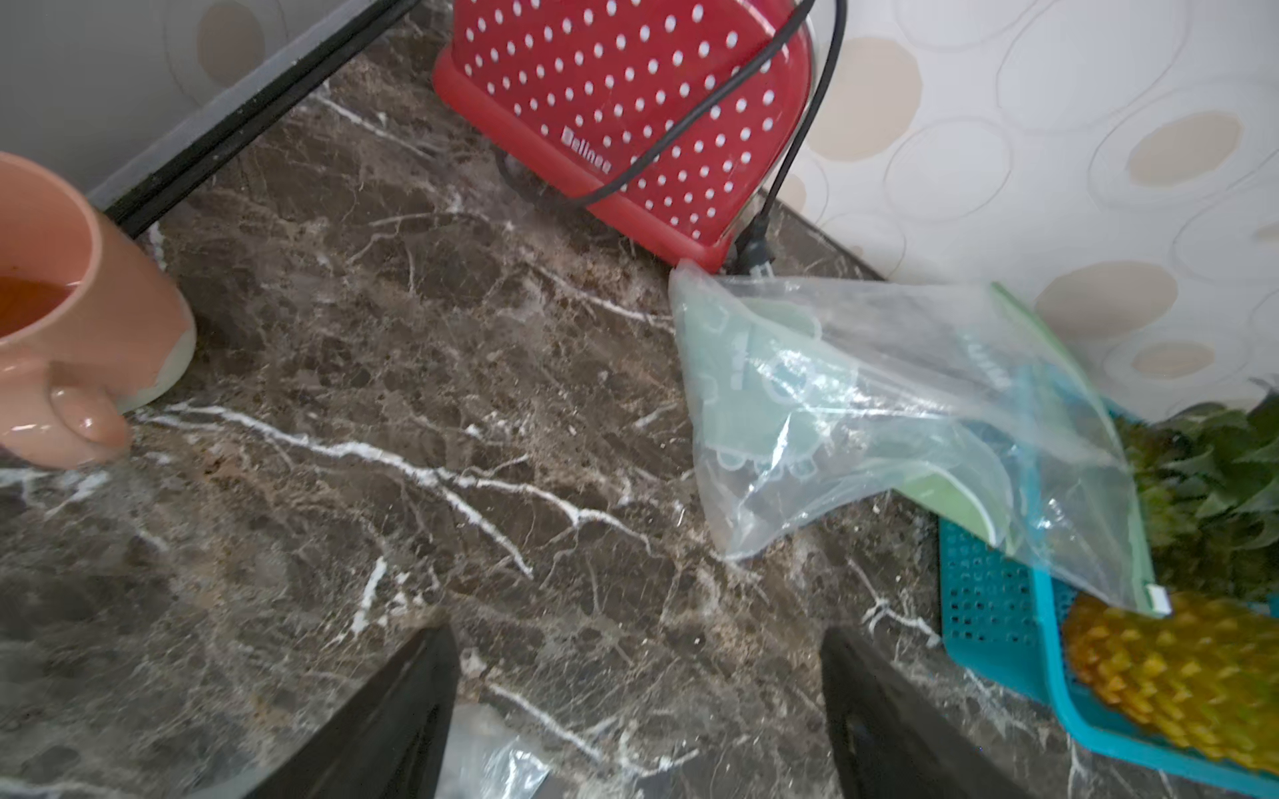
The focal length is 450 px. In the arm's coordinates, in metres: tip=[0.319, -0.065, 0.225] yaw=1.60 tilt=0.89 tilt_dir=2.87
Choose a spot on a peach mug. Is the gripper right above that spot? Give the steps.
Peach mug: at (104, 273)
Where the gripper would land: (515, 605)
Error right in the picture ≈ -0.192 m
Error up in the picture ≈ 0.128 m
Picture right, in the arm's axes = (cos(yaw), sin(yaw)) = (cos(1.60), sin(1.60)) = (-0.029, 1.000)
Picture up, in the arm's axes = (-sin(yaw), cos(yaw)) = (-1.000, -0.029)
Move = error right × picture right + error up × picture up = -0.192 × (-0.029, 1.000) + 0.128 × (-1.000, -0.029) = (-0.122, -0.196) m
Goal = tip + move = (0.319, -0.065) + (-0.122, -0.196) = (0.197, -0.261) m
Length of the move = √((-0.122)² + (-0.196)²) = 0.231 m
Lined up (within 0.02 m)? 0.231 ≥ 0.02, so no
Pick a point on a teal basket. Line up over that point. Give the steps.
Teal basket: at (1006, 606)
Where the gripper would land: (515, 605)
Error right in the picture ≈ 0.349 m
Error up in the picture ≈ -0.003 m
Picture right, in the arm's axes = (cos(yaw), sin(yaw)) = (cos(1.60), sin(1.60)) = (-0.029, 1.000)
Picture up, in the arm's axes = (-sin(yaw), cos(yaw)) = (-1.000, -0.029)
Move = error right × picture right + error up × picture up = 0.349 × (-0.029, 1.000) + (-0.003) × (-1.000, -0.029) = (-0.007, 0.349) m
Goal = tip + move = (0.319, -0.065) + (-0.007, 0.349) = (0.312, 0.284) m
Length of the move = √((-0.007)² + 0.349²) = 0.349 m
Lined up before moving (within 0.02 m)? 0.349 ≥ 0.02, so no
